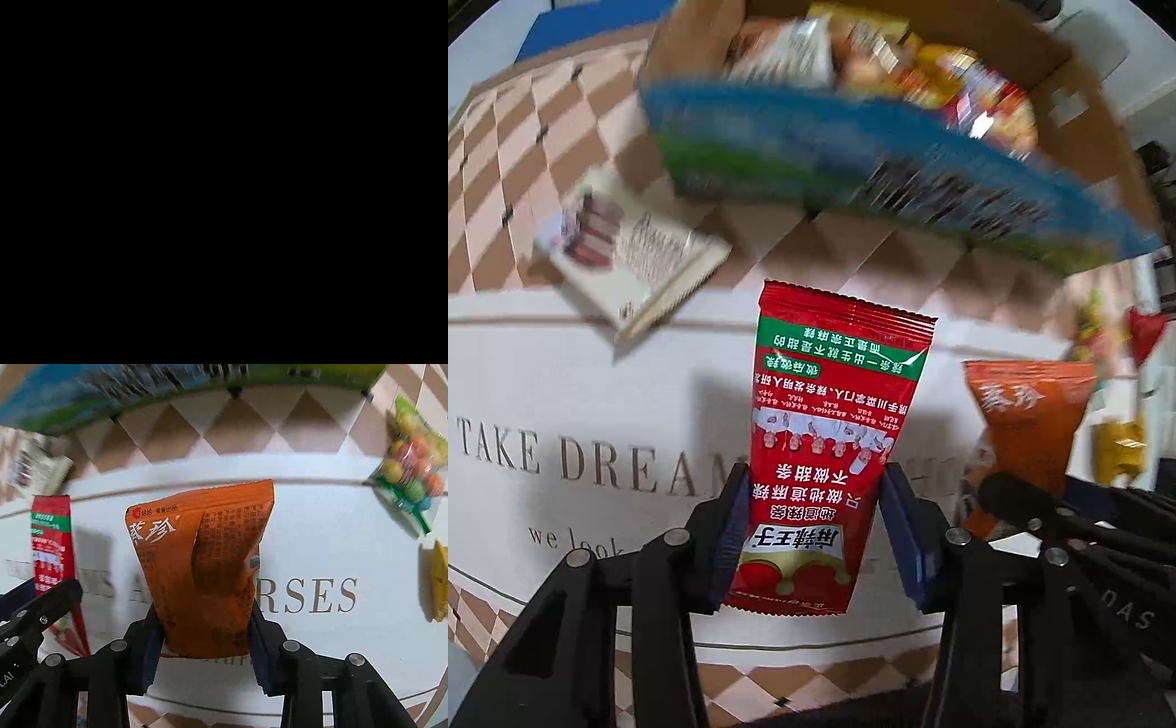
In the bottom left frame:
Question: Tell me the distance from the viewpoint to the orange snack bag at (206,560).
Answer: 0.084m.

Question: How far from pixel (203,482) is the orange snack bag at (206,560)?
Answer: 0.100m.

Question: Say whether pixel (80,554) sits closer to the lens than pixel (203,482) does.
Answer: No.

